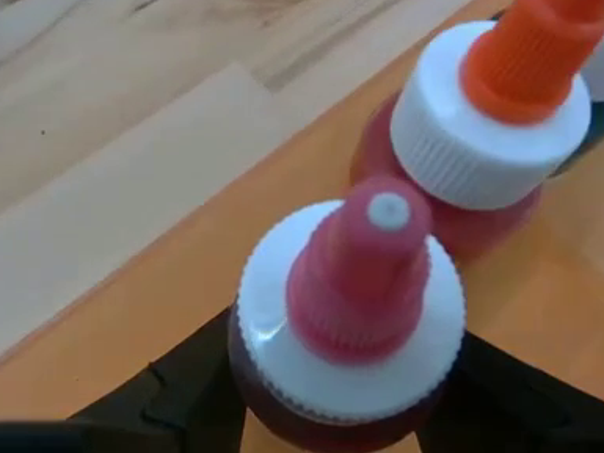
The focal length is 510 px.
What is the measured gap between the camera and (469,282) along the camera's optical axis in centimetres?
17.0

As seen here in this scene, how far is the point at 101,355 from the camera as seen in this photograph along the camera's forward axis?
0.479 feet

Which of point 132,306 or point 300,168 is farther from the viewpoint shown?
point 300,168

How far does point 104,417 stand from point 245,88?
153mm

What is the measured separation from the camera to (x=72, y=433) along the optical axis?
35 millimetres

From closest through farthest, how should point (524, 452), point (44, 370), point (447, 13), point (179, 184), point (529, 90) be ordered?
point (524, 452), point (529, 90), point (44, 370), point (179, 184), point (447, 13)

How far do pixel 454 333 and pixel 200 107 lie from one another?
0.458 feet

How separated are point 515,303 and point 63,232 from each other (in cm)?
14.9

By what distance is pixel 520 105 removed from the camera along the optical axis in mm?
100

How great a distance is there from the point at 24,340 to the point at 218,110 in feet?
0.332

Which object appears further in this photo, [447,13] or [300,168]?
[447,13]

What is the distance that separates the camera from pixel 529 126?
0.104 metres

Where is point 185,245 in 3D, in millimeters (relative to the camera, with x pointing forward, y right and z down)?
(164, -38, 6)

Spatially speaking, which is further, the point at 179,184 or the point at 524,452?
the point at 179,184

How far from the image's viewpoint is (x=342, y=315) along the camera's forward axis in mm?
66

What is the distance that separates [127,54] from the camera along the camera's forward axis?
0.193 meters

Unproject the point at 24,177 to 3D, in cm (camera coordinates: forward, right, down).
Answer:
(16.7, -9.3, -1.6)

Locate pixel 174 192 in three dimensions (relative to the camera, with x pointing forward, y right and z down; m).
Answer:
(0.171, -0.043, -0.012)

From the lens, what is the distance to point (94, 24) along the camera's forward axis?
0.647 ft

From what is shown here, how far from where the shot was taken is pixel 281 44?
204 millimetres

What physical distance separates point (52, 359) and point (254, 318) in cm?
10.0

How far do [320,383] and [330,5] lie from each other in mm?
186

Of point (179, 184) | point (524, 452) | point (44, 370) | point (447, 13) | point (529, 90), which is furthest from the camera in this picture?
point (447, 13)
